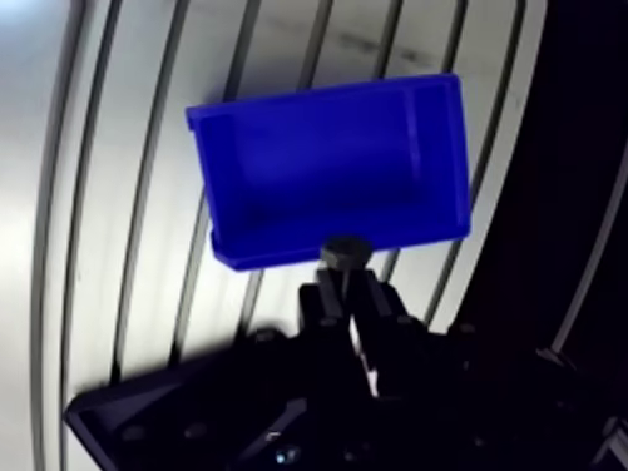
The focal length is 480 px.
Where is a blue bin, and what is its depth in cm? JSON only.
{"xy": [334, 160], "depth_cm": 34.5}
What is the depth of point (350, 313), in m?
0.159
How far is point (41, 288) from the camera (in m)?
0.382
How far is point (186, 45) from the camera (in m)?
0.322
